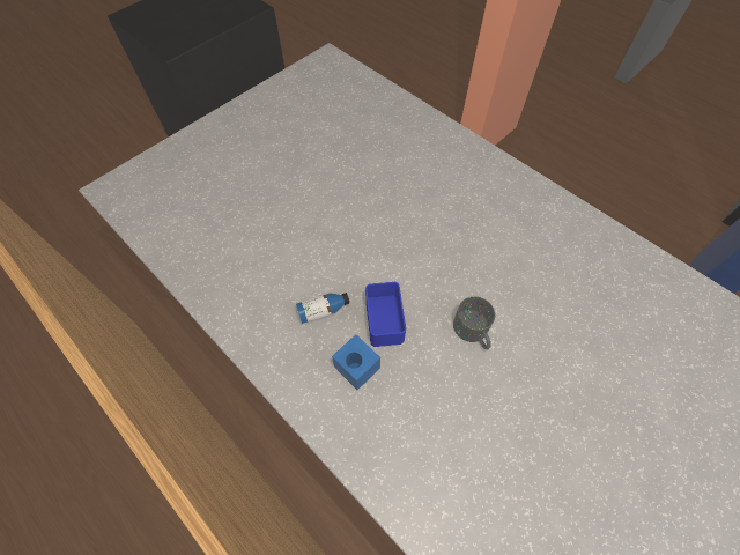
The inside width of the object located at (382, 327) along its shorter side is 3.1 in.
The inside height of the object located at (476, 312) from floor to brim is 2.7 in.
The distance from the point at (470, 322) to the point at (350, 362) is 12.6 in.
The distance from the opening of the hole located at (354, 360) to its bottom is 2.9 in.
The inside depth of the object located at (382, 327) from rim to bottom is 2.7 in.
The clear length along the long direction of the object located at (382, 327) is 5.2 in.
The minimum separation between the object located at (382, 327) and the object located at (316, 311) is 1.6 in.
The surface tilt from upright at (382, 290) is 1°.
